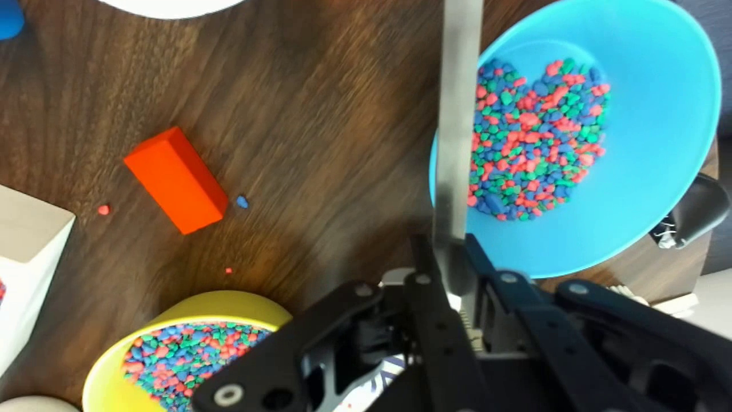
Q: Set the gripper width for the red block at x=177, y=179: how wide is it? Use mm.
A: 37 millimetres.
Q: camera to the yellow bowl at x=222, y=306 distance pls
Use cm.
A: 27.3 centimetres.
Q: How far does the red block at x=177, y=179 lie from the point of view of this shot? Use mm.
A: 252 millimetres.
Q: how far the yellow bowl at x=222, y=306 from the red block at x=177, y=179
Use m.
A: 0.086 metres.
